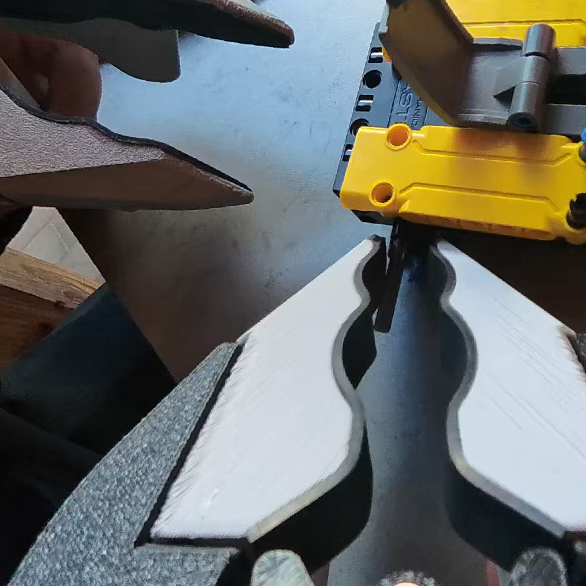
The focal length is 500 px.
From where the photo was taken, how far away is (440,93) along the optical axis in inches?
4.50

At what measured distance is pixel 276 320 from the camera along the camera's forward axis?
0.105m

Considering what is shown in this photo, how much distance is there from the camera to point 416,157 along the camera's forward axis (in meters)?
0.124

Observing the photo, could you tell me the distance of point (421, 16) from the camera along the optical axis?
0.104 meters

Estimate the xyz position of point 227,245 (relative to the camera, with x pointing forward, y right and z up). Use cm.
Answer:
(20.8, -2.2, 1.9)

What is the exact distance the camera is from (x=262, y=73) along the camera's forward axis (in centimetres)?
23.4

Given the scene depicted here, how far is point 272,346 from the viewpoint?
9.8cm

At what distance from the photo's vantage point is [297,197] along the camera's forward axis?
19.7 centimetres

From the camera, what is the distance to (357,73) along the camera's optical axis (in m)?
0.203
